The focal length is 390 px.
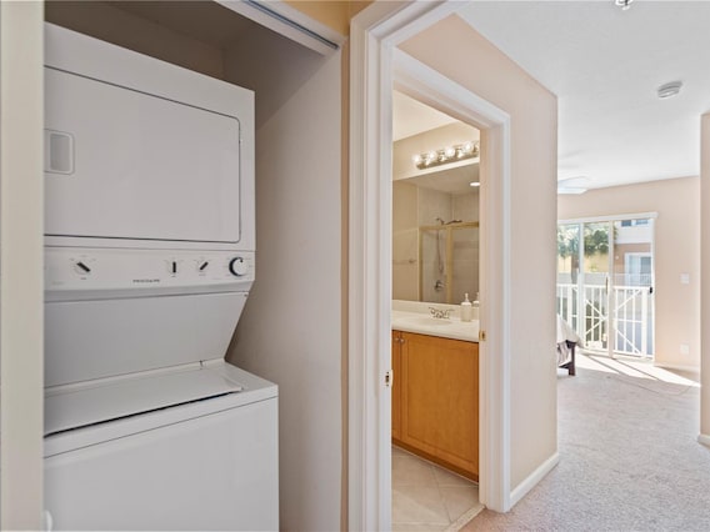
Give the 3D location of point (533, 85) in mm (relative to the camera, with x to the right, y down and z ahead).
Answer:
(1037, -1051, 2279)

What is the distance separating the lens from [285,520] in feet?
5.08

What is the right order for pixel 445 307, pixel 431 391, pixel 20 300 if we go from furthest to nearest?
pixel 445 307, pixel 431 391, pixel 20 300

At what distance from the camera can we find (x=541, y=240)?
2310 millimetres

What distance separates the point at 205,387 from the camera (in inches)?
47.2

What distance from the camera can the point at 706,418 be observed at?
2.77 metres

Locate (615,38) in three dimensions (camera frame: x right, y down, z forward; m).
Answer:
(1.27, -1.11, 1.90)

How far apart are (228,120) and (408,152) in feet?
8.06

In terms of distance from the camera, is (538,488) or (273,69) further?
(538,488)

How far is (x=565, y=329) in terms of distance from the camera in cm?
428

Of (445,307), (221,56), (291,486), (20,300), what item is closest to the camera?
(20,300)

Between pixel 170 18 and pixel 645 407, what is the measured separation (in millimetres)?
4466

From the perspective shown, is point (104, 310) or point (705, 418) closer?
point (104, 310)

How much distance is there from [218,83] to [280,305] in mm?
811

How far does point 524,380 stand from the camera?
84.9 inches

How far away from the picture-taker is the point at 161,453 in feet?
3.29

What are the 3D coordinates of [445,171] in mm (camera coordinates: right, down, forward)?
(732, -762, 3169)

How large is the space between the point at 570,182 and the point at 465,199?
266 cm

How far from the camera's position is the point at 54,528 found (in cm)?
84

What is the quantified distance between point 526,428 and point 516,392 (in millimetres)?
263

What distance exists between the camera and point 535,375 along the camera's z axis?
2.25 meters

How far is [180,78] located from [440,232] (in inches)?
98.5
